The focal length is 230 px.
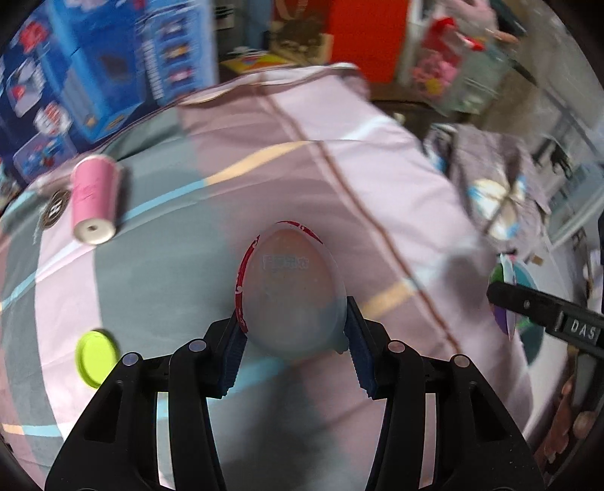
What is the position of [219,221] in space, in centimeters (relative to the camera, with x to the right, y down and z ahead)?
(-7.5, -2.4, 22.4)

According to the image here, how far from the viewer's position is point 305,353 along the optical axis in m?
0.094

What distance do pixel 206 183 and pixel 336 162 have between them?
0.153 meters

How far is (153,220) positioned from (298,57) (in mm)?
510

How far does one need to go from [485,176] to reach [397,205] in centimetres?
28.1

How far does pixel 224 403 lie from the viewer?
0.472 ft

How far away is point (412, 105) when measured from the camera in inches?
16.96

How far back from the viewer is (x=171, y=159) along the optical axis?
25.4 cm

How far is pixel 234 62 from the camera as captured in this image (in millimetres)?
435

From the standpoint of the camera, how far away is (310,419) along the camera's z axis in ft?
0.470

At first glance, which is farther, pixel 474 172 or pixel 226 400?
pixel 474 172

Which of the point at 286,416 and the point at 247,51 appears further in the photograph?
the point at 247,51

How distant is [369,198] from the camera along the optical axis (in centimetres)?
24.8

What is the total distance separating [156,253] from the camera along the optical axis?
20.0cm

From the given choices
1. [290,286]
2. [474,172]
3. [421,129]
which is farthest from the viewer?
[421,129]

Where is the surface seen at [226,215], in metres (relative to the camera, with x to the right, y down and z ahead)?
(-0.070, -0.030, 0.228)

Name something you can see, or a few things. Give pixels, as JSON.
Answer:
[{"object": "lime green lid", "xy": [96, 357]}, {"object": "pink paper cup", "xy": [93, 200]}]

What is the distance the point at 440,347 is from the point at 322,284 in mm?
161
